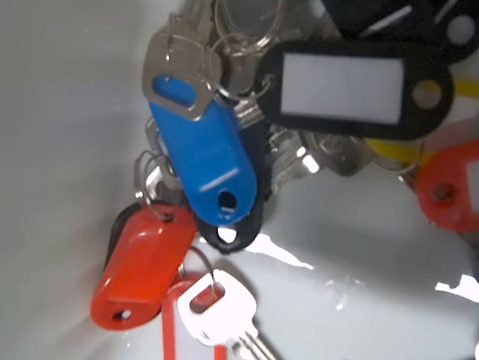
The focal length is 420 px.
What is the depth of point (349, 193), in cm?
11.9
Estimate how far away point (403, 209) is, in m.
0.116
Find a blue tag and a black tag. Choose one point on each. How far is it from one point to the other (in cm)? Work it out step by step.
Blue tag: at (213, 167), depth ~ 11.8 cm
Black tag: at (366, 89), depth ~ 10.3 cm
Offset across the image ~ 4.3 cm
Depth offset = 11.8 - 10.3 = 1.5 cm
Distance = sqrt(offset across the image**2 + depth offset**2) = sqrt(4.3**2 + 1.5**2) = 4.6 cm
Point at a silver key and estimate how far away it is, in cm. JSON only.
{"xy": [221, 325], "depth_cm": 13.8}
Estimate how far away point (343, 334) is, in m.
0.128
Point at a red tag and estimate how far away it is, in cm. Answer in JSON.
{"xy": [184, 349], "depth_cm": 14.5}
